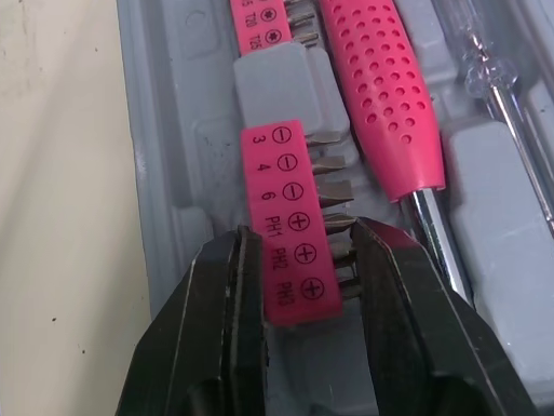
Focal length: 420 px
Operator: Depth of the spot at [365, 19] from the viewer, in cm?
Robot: 11.8 cm
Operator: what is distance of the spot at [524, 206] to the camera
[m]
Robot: 0.105 m
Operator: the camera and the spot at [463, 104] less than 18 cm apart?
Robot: yep
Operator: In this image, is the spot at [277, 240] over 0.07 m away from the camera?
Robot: yep
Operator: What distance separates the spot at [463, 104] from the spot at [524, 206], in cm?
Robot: 3.4 cm
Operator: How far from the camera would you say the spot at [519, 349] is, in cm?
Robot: 9.7 cm
